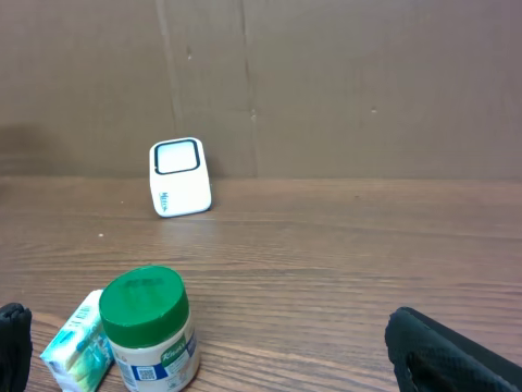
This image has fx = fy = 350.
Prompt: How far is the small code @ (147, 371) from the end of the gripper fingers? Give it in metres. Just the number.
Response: 0.195

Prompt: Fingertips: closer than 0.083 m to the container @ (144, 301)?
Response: Nope.

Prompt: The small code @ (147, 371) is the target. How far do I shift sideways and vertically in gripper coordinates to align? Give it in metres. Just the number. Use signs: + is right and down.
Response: [-0.054, 0.154]

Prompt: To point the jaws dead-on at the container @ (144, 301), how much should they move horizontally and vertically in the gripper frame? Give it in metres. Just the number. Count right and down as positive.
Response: [-0.057, 0.108]

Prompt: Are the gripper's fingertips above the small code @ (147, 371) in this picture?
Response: Yep.

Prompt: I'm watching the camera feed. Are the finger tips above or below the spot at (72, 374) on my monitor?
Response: Above.

